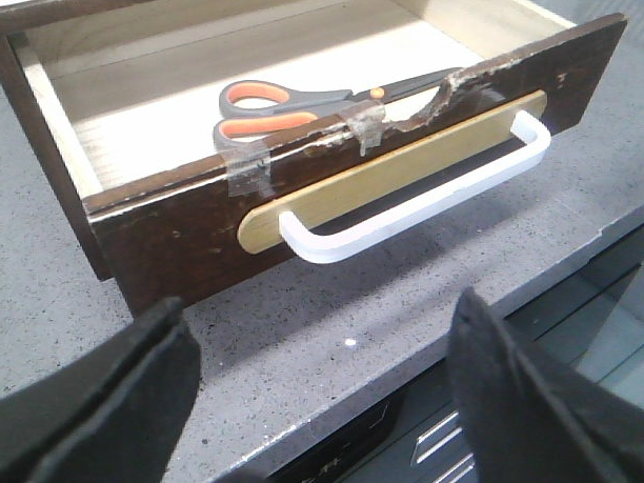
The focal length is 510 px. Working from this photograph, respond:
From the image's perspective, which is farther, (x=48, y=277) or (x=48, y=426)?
(x=48, y=277)

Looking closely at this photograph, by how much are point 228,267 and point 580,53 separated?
0.23m

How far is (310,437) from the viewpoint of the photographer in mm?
343

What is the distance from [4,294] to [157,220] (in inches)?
10.64

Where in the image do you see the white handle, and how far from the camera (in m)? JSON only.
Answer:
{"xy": [416, 210], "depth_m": 0.241}

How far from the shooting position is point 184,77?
0.38 metres

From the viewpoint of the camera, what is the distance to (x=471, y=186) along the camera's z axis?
0.25 metres

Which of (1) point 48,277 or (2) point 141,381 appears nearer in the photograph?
(2) point 141,381

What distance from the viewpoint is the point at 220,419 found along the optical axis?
333 mm

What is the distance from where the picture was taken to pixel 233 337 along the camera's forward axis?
373 mm

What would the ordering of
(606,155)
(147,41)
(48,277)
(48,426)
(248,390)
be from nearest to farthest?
(48,426) → (248,390) → (147,41) → (48,277) → (606,155)

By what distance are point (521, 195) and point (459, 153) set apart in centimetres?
21.4

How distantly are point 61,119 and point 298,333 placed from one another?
20.6 centimetres

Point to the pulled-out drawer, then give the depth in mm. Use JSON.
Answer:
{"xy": [179, 217], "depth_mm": 212}

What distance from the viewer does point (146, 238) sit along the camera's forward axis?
0.21 metres

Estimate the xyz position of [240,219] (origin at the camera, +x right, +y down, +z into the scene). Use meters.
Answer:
(-0.037, -0.010, 0.232)

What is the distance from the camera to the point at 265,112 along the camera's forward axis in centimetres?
33.1

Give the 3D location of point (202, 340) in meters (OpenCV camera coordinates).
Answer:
(-0.085, 0.070, 0.371)

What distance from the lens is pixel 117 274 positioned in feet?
0.71
